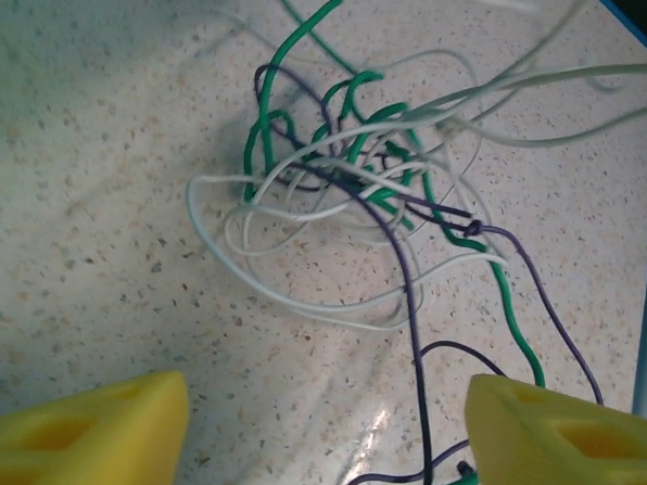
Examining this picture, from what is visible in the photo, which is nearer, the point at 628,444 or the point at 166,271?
the point at 628,444

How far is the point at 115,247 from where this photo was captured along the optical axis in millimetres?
144

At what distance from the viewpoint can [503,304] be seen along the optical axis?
20.8 cm

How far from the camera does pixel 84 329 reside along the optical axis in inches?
5.17

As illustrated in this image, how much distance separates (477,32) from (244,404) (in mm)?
288

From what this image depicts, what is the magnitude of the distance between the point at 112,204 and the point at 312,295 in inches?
3.19

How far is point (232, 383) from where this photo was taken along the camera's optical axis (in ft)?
0.474

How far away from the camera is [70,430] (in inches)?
2.85

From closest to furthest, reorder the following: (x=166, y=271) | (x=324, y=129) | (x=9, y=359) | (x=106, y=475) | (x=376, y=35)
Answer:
(x=106, y=475), (x=9, y=359), (x=166, y=271), (x=324, y=129), (x=376, y=35)

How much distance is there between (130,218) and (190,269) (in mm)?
28

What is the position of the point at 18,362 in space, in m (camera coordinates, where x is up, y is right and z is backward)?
(-0.035, -0.089, -0.121)

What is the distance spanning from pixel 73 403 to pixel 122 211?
8.9cm

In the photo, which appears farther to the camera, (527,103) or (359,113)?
(527,103)

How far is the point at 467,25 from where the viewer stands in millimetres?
293

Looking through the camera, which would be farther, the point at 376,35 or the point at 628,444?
the point at 376,35

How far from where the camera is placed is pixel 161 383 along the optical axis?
0.272ft

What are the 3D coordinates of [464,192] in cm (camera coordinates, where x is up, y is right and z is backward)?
(2.7, 7.6, -22.8)

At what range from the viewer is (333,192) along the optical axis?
19.1 centimetres

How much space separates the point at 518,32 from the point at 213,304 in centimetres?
31.3

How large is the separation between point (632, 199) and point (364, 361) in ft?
0.845

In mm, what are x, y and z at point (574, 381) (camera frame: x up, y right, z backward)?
(-70, 127, -213)

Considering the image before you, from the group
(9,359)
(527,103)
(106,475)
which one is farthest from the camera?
(527,103)

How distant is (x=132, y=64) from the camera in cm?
17.2
